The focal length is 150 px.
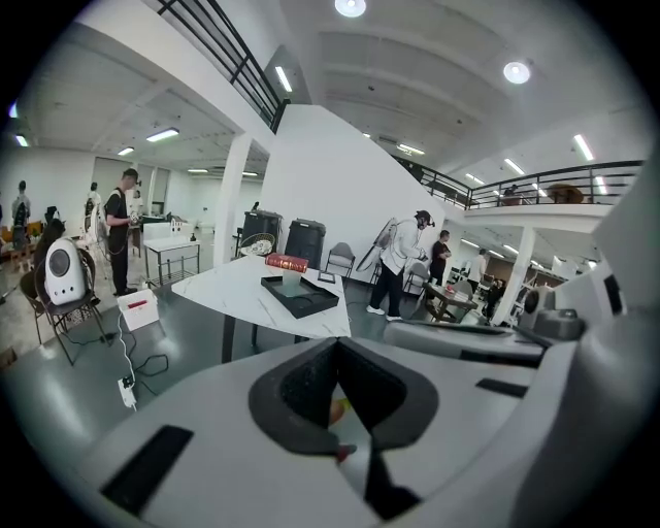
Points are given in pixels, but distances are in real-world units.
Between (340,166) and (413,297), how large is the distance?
3.237 m

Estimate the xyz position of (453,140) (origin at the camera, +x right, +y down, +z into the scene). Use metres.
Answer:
(3.632, -3.680, 3.217)

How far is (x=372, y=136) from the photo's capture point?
14.816 ft

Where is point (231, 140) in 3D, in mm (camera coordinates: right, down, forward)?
(-2164, -2649, 2492)

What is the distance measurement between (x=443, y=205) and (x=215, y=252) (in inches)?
245.63

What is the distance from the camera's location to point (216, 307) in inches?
17.04

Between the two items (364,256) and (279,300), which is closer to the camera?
(279,300)

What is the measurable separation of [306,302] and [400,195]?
3118 mm

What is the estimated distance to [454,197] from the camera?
4211 millimetres

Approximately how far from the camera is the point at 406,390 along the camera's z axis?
5.3cm

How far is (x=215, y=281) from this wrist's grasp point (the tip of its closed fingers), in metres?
0.703

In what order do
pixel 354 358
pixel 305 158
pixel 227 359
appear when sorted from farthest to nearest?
pixel 305 158 > pixel 227 359 > pixel 354 358

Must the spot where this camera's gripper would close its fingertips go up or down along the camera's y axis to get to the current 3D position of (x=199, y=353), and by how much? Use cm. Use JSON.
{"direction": "down", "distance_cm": 62.9}

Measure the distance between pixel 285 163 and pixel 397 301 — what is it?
3295 mm

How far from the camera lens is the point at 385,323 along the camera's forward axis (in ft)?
6.577

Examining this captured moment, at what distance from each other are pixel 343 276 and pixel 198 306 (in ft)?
8.120

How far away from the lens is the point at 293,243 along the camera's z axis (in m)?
2.445

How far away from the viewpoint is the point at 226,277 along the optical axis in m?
0.646

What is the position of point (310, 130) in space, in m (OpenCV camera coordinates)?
(-0.436, -2.760, 2.637)

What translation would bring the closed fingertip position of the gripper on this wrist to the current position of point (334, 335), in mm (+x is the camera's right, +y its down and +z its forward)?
(1, 181, 367)

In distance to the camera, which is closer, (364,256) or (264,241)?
(264,241)

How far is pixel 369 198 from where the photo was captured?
9.517ft

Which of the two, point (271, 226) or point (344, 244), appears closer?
point (271, 226)

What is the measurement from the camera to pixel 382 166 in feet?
9.014

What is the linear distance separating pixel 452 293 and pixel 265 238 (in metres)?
2.896

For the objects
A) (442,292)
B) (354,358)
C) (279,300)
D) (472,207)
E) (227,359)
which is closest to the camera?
(354,358)

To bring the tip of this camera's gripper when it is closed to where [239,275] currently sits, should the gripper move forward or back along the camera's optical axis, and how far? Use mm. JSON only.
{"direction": "forward", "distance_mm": 596}
